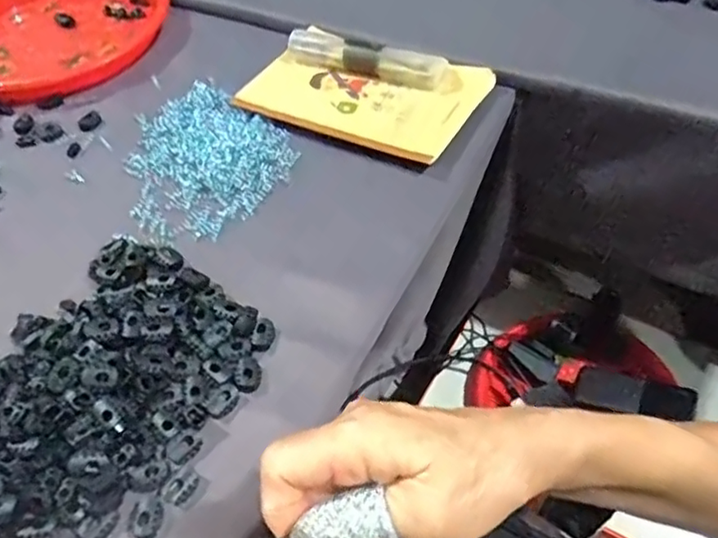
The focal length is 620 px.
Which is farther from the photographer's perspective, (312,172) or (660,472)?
(312,172)

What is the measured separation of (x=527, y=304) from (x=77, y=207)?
656 millimetres

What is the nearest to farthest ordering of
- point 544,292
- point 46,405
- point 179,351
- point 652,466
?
point 652,466 → point 46,405 → point 179,351 → point 544,292

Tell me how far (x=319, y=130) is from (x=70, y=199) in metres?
0.22

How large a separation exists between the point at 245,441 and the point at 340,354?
8.6cm

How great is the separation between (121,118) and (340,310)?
12.67 inches

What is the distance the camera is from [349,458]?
9.26 inches

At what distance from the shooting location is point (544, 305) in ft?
3.05

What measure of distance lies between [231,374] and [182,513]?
88mm

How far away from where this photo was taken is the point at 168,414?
15.15 inches

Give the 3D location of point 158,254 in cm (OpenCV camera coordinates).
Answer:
(-15.4, -1.1, 47.5)

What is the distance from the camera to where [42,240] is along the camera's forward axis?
0.50m

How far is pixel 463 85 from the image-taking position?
0.58 m

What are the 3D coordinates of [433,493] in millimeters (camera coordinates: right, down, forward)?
(28, 83, 228)

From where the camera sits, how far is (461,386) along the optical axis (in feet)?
2.68

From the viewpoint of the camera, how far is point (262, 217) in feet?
1.66

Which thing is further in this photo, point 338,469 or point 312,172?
point 312,172

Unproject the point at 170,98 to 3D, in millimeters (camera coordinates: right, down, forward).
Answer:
(-188, -170, 616)

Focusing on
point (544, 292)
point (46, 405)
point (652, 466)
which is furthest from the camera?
point (544, 292)

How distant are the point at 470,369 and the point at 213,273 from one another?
1.474ft

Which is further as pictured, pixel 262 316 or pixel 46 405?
pixel 262 316

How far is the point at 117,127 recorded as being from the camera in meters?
0.59

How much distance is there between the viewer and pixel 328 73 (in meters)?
0.62
